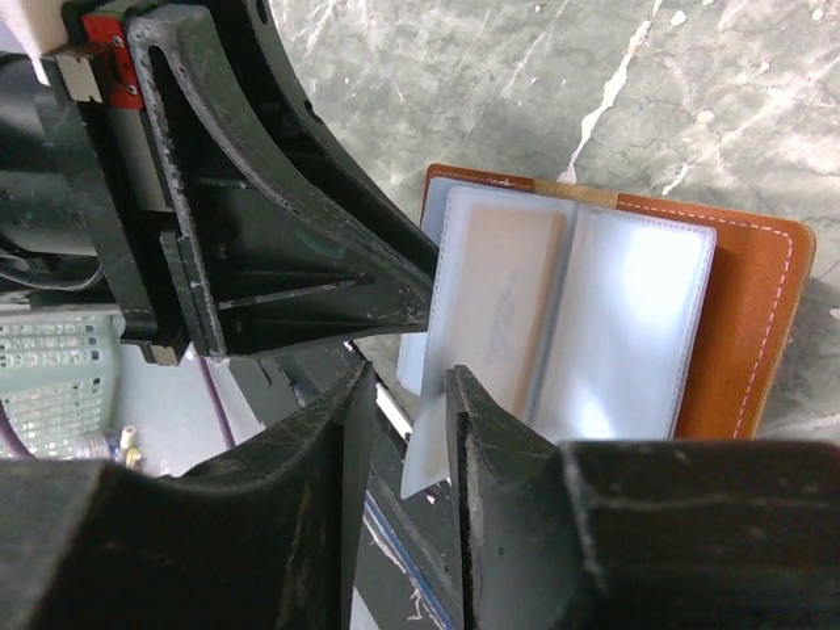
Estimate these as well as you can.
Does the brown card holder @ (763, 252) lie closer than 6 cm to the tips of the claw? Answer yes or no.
No.
